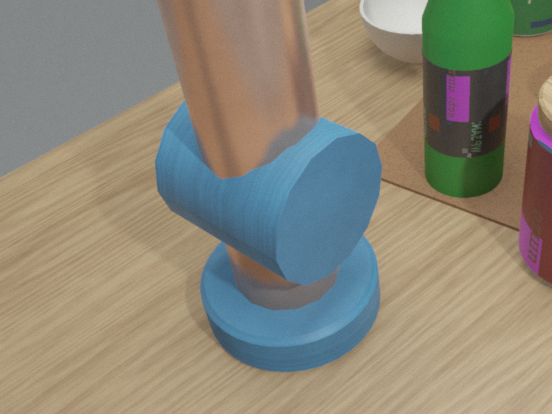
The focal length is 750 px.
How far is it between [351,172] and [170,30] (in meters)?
0.13

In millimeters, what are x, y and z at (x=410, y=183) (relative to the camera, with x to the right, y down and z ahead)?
(107, -19, 593)

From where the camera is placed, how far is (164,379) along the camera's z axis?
495 mm

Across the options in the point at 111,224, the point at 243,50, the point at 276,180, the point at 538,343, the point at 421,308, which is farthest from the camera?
the point at 111,224

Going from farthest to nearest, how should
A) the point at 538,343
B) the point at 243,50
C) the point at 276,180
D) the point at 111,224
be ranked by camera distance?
the point at 111,224, the point at 538,343, the point at 276,180, the point at 243,50

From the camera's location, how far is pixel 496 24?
0.48m

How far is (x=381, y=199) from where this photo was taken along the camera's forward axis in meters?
0.59

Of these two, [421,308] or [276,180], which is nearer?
[276,180]

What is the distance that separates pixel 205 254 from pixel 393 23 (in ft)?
1.07

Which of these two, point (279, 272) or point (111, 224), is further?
point (111, 224)

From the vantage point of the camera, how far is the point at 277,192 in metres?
0.39

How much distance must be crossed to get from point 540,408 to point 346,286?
136 mm

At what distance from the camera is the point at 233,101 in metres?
0.37

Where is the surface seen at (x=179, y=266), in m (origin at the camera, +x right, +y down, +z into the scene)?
(-0.073, 0.045, 0.568)

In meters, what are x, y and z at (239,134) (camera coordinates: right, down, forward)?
(-0.019, -0.037, 0.382)

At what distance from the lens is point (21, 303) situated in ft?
1.85

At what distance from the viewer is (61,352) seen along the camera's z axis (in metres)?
0.53

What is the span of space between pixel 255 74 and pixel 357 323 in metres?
0.19

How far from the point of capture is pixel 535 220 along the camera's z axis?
0.47 metres

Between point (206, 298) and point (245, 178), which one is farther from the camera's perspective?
point (206, 298)

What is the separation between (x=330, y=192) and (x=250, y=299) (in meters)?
0.11

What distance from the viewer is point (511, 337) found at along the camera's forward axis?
47.8 centimetres

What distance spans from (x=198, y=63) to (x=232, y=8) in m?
0.04
